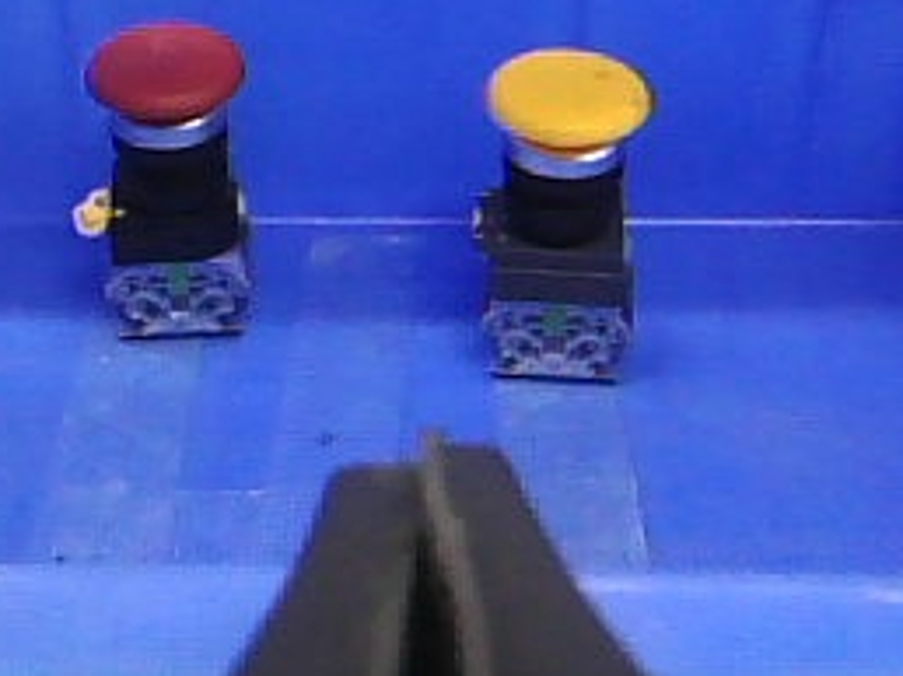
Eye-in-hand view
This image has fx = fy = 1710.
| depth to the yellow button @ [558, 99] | 39.0 cm |
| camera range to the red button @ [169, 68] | 40.5 cm |
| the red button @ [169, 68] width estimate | 3.6 cm |
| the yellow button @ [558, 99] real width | 3.7 cm |
